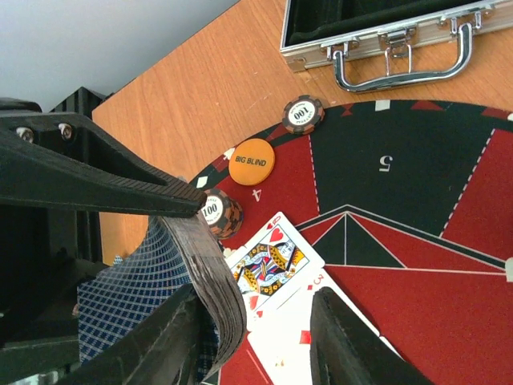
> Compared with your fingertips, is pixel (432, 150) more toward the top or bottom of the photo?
top
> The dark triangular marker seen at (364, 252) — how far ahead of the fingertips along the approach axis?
approx. 119 millimeters
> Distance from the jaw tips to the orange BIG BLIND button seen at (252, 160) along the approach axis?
approx. 214 millimeters
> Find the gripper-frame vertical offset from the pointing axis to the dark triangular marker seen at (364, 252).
down: 77 millimeters
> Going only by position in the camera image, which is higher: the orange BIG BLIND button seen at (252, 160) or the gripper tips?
the orange BIG BLIND button seen at (252, 160)
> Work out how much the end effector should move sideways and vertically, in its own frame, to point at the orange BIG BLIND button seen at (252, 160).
left: 8 millimeters; down: 43 millimeters
